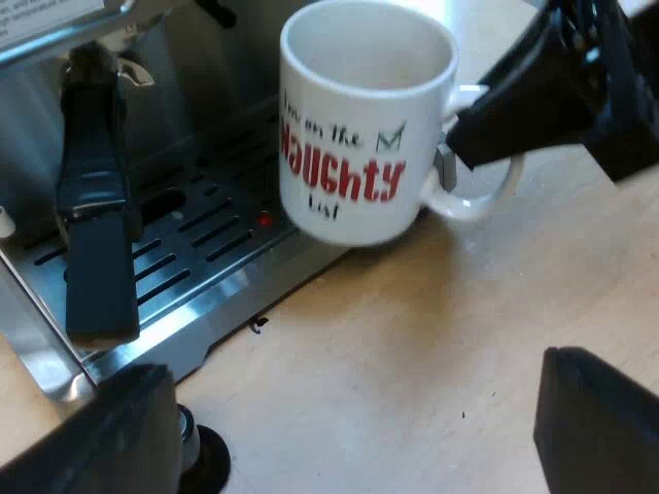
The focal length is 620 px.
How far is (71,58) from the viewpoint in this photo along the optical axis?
0.877 feet

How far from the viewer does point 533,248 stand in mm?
477

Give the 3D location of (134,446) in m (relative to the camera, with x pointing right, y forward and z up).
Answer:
(-0.031, 0.096, -0.028)

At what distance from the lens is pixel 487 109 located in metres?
0.262

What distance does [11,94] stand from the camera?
320 millimetres

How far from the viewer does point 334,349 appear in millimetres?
415

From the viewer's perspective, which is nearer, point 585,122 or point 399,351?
point 585,122

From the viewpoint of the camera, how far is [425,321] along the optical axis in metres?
0.432

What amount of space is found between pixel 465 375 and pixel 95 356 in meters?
0.227

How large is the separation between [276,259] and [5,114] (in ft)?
0.549

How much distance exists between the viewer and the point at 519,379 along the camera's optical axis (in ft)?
1.341

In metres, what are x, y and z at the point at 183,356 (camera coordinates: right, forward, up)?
(-0.093, 0.376, -0.056)

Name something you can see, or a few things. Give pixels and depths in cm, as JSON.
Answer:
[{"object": "mug", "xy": [366, 124], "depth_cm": 26.2}, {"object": "wooden table", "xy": [412, 371], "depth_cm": 40.8}, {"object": "espresso machine", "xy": [185, 62], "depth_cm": 39.7}]

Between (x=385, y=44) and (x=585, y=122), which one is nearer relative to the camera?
(x=585, y=122)

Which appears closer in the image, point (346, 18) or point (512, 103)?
point (512, 103)

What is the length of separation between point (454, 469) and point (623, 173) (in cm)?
22.9

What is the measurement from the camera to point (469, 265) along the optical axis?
0.465 metres

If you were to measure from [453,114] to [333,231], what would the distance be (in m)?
0.083
